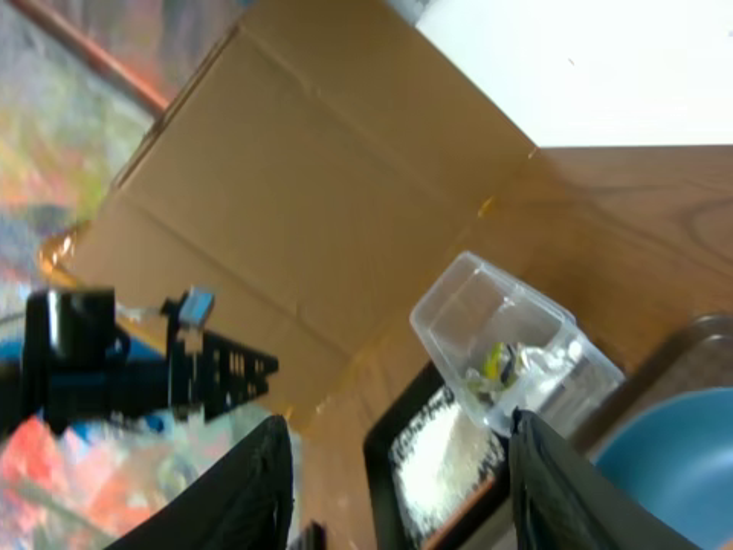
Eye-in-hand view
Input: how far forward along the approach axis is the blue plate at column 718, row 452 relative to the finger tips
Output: 7.4 in
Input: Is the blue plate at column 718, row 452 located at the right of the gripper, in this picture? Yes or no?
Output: yes
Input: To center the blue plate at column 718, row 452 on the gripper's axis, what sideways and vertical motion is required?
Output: 8.9 in to the right, 7.2 in down
